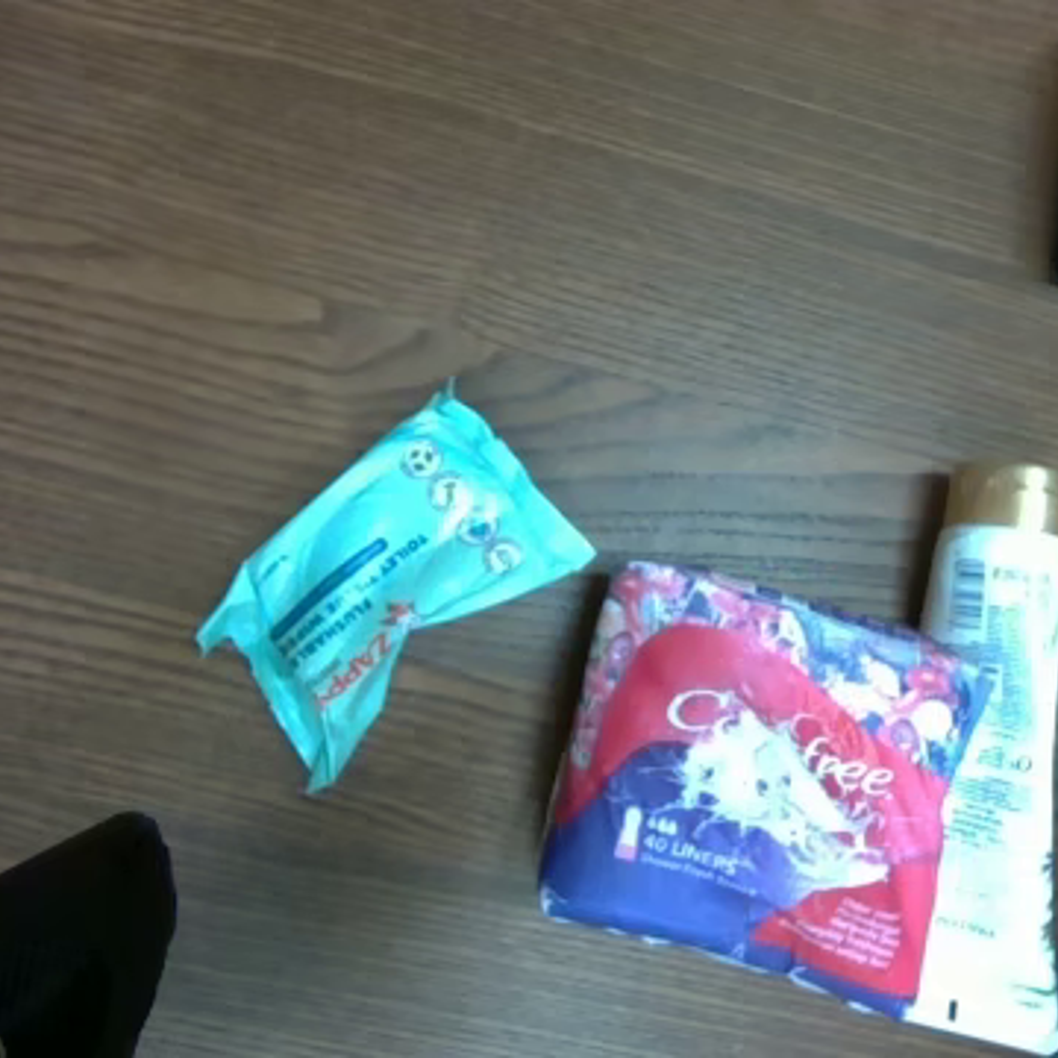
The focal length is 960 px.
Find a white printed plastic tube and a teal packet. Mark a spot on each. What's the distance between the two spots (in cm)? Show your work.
White printed plastic tube: pixel (1006, 553), depth ~ 34.0 cm
Teal packet: pixel (430, 539), depth ~ 33.0 cm
Gap across the image ~ 20.3 cm
Depth gap = 34.0 - 33.0 = 1.0 cm
Distance = sqrt(gap across the image**2 + depth gap**2) = sqrt(20.3**2 + 1.0**2) = 20.3 cm
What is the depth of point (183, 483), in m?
0.345
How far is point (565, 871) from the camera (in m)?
0.304
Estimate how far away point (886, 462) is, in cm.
38.9
